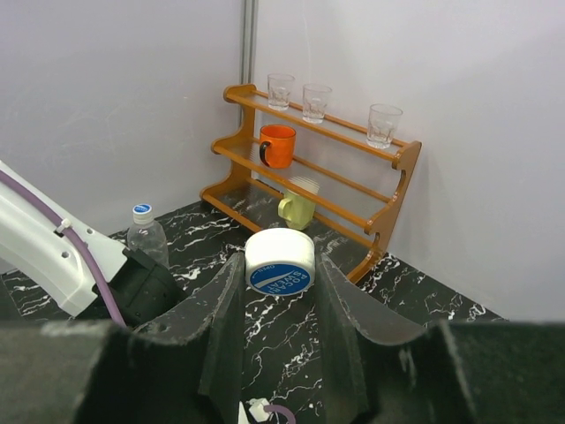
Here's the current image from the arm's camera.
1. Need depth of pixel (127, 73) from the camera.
75.0 centimetres
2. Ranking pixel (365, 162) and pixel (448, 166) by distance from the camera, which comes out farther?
pixel (365, 162)
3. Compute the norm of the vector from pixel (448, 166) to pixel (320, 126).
27.9 centimetres
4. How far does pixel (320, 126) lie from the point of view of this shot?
77.1 centimetres
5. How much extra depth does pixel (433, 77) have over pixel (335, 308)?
56.3 centimetres
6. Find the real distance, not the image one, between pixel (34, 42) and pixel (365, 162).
70.1 centimetres
